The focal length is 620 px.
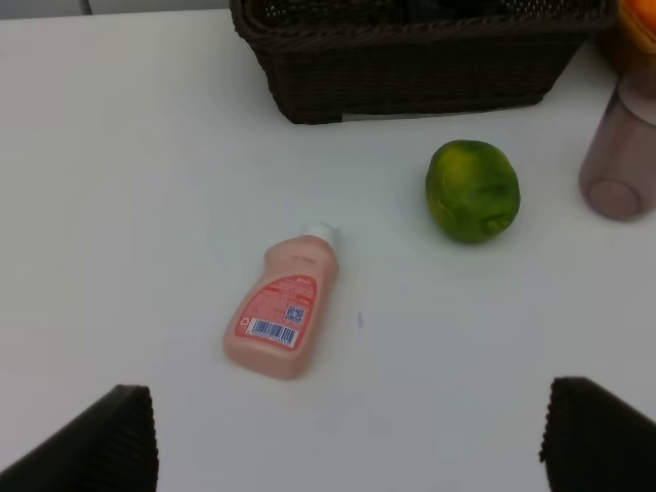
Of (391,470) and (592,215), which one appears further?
(592,215)

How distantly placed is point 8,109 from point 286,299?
324 millimetres

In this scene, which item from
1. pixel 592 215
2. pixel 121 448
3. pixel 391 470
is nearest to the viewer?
pixel 121 448

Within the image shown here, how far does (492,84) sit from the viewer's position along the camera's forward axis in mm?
501

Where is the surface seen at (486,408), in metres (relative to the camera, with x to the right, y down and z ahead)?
(0.091, 0.095, 0.374)

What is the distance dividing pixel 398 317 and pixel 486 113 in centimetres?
22.3

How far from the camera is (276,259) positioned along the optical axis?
1.339 ft

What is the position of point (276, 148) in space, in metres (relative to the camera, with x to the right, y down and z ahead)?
(-0.047, -0.083, 0.511)

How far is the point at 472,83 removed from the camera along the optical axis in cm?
49.7

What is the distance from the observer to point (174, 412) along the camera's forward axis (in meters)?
0.37

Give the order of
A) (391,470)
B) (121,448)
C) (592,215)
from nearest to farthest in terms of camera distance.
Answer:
(121,448) < (391,470) < (592,215)

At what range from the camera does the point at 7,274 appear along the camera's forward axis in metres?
0.43

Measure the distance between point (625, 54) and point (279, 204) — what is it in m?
0.33

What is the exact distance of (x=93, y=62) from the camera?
0.57 m

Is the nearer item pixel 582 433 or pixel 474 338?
pixel 582 433

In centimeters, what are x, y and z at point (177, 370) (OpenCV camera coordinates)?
(-9.7, 7.5, 38.7)

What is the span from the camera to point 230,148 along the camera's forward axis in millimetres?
510

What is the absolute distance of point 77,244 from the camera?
1.463ft

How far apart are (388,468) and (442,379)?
0.215 feet

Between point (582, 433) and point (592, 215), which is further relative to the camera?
point (592, 215)

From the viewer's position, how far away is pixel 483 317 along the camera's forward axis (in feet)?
1.36

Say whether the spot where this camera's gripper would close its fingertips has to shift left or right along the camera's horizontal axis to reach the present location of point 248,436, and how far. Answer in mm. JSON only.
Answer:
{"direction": "left", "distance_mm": 53}

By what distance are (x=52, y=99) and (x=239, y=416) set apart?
34.0 centimetres

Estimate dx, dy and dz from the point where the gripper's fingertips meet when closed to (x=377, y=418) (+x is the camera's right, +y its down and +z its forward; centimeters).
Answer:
(2.3, 7.0, 24.6)

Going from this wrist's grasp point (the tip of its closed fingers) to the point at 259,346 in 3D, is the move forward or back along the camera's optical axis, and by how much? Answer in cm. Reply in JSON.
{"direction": "forward", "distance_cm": 24.1}

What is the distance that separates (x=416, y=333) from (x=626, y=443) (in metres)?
0.31

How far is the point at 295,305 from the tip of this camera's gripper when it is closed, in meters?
0.26
